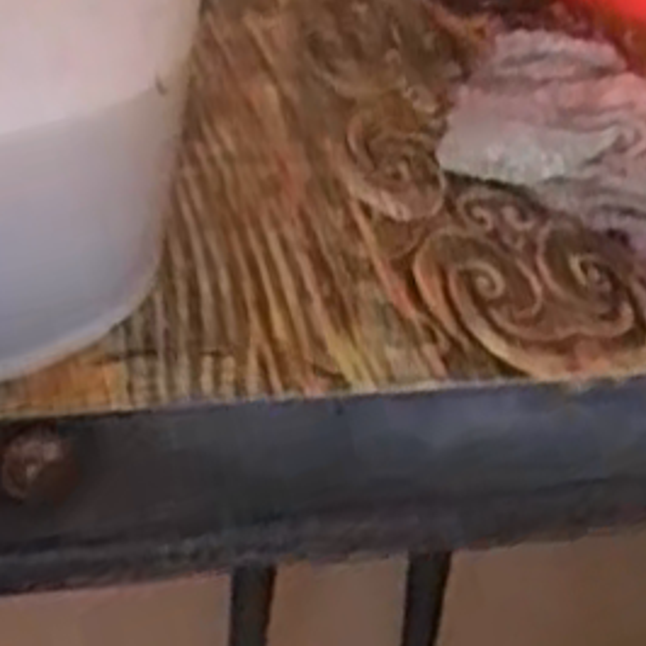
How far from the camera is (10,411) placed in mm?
460

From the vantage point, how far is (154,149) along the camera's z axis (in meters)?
0.473

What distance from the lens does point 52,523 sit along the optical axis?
47.5cm

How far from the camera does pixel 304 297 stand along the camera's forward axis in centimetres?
54.8

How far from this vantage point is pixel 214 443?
1.550 ft

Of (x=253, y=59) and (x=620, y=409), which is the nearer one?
(x=620, y=409)

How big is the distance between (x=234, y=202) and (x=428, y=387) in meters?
0.114

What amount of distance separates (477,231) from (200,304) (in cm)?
12.2

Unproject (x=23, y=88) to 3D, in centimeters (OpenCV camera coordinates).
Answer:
(-8.0, -6.3, 41.9)

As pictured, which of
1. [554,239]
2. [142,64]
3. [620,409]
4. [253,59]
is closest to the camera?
[142,64]

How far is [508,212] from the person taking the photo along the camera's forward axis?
592mm

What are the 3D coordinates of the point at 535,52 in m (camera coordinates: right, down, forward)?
(0.081, -0.103, 0.589)

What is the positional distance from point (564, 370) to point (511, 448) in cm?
3.0

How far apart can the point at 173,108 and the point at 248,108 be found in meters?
0.193

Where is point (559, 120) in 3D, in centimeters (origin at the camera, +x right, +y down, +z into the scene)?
(8.8, -7.5, 57.6)

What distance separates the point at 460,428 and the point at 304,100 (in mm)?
235

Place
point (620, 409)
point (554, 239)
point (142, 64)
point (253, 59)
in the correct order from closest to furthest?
point (142, 64) < point (620, 409) < point (554, 239) < point (253, 59)

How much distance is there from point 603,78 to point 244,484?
0.681ft

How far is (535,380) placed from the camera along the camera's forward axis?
1.640 feet

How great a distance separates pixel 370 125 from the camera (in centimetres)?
65.7

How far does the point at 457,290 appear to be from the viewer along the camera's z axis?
1.776ft

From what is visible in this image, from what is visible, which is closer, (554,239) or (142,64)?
(142,64)

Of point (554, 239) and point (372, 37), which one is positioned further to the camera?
point (372, 37)
